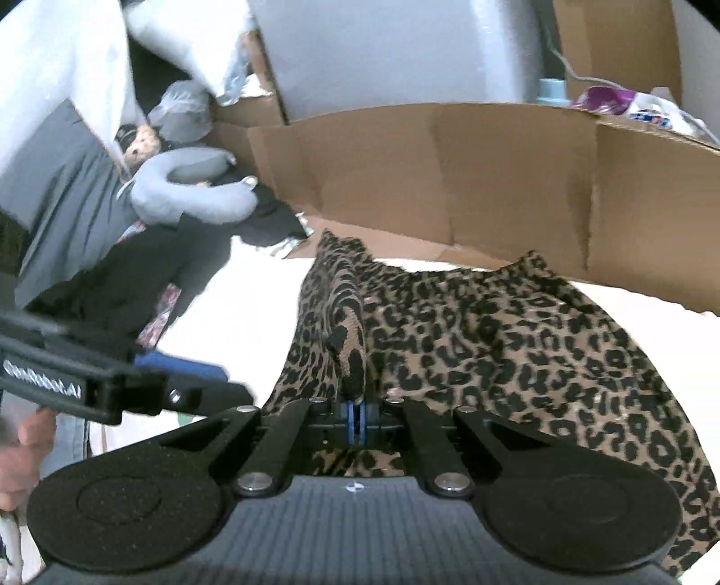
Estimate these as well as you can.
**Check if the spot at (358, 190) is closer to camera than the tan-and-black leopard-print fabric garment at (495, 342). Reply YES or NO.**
NO

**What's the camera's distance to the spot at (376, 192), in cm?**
about 53.5 centimeters

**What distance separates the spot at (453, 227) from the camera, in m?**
about 0.470 meters

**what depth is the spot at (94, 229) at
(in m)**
about 0.499 meters

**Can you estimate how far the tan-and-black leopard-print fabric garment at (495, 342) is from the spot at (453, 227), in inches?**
about 9.4 inches

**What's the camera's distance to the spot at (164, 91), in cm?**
about 56.2 centimeters

